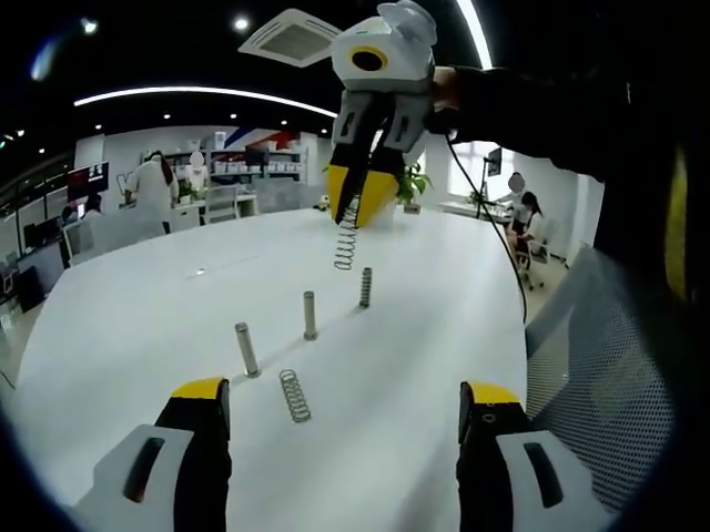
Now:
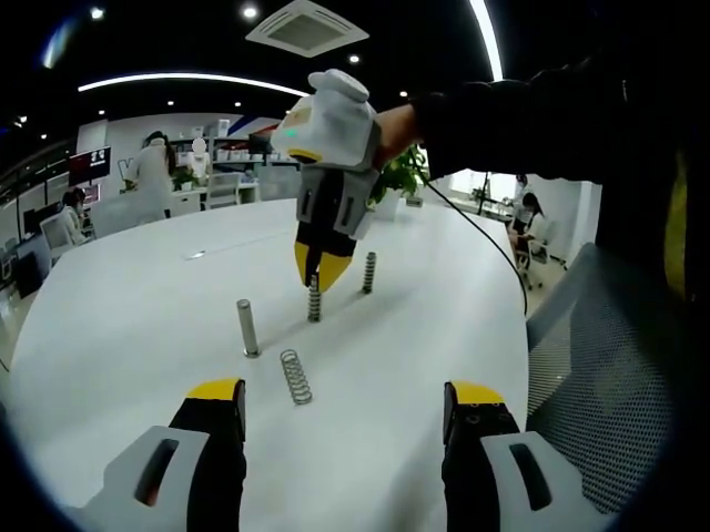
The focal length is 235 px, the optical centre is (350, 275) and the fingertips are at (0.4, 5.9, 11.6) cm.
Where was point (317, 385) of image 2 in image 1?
[316, 403]
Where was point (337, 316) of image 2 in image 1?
[335, 332]
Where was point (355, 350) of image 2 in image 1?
[353, 367]
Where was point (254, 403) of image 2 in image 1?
[254, 422]
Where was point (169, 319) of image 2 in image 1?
[170, 341]
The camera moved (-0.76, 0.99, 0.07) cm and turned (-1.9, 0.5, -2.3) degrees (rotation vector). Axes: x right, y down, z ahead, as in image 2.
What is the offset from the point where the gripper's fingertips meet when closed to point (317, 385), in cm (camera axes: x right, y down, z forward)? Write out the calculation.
Same point in image 1: (316, 403)
Lens distortion: too large to triangulate
Depth by eye: about 18.0 cm
Right of the camera: about -2.7 cm
Down from the camera: about 9.3 cm
From the fingertips = (right, down, depth) - fingertips = (-2.7, 9.3, 18.0) - (0.4, 5.9, 11.6) = (-3.1, 3.4, 6.4) cm
Would closing now pinch that exact spot? no
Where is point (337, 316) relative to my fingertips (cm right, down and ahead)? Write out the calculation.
Same point in image 1: (335, 332)
Lens distortion: small
Without the rotation = (335, 332) rotated by (1.9, -0.5, 2.3) degrees = (331, 323)
Parallax in y = 323 - 316 = 7 px, too small to triangulate
Depth by eye: about 28.0 cm
Right of the camera = (x - centre x) * depth / focal length = (337 - 350) * 28.0 / 235 = -1.5 cm
Down from the camera = (y - centre y) * depth / focal length = (316 - 275) * 28.0 / 235 = 4.9 cm
From the fingertips = (right, down, depth) - fingertips = (-1.5, 4.9, 28.0) - (0.4, 5.9, 11.6) = (-1.9, -1.0, 16.4) cm
Would closing now pinch that exact spot? no
